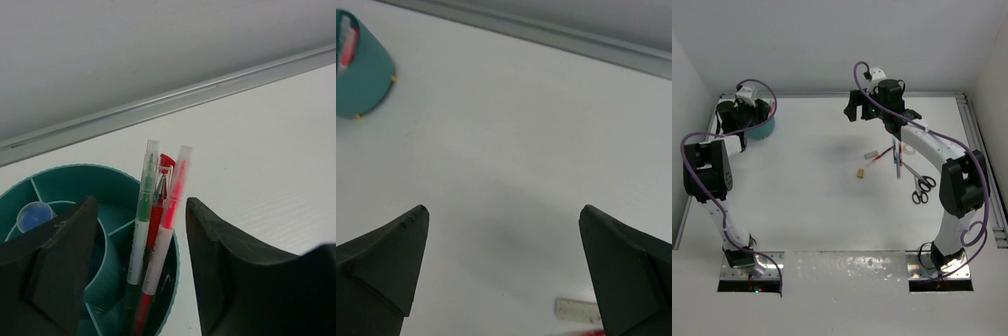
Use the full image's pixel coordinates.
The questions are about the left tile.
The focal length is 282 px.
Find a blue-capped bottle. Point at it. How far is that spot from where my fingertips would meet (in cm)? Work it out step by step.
Where the fingertips would meet: at (139, 203), depth ≈ 14.9 cm
Blue-capped bottle: at (34, 215), depth ≈ 13.3 cm
Ahead = object depth - fingertip depth = 13.3 - 14.9 = -1.6 cm
Right of the fingertips ≈ -4.9 cm
Down from the fingertips ≈ 0.4 cm
Total distance = √(ahead² + right² + down²) = √((-1.6)² + (-4.9)² + 0.4²) = 5.2 cm
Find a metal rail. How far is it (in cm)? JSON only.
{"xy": [156, 107], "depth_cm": 39.7}
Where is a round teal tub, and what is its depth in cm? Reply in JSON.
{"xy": [63, 185], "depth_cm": 23.0}
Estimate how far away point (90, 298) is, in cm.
16.7
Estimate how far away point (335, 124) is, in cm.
35.0
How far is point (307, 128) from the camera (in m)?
0.350
